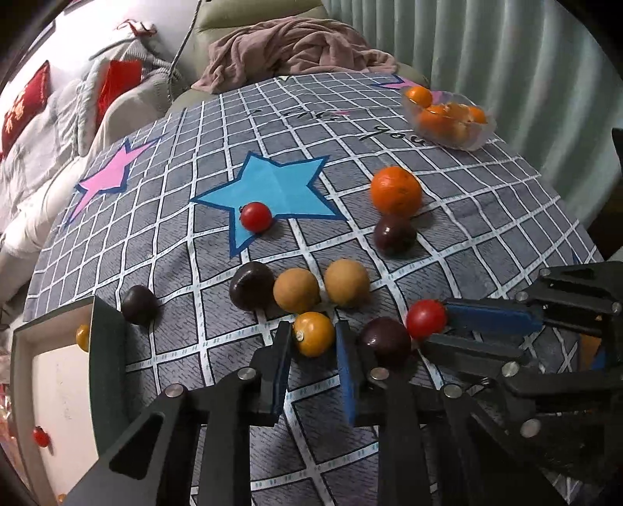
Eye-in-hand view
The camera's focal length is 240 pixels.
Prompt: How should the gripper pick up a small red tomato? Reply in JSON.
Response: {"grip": "gentle", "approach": "close the jaws slowly around its sides", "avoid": "squeezing hard enough to crush it"}

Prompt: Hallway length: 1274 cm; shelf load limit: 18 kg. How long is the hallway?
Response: 1274 cm

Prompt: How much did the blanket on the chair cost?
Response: I can't tell its price from the photo.

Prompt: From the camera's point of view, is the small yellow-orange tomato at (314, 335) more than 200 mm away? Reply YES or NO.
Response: NO

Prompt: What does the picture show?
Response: Black gripper jaws reach over a grid-patterned table with star shapes, scattered small round fruits or tomatoes, an open box and a clear container of orange fruit.

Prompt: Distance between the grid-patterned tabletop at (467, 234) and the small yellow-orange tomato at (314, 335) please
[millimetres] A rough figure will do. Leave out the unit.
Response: 140

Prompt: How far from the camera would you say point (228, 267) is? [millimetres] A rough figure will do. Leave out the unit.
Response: 153

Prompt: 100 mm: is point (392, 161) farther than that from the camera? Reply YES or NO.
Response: YES

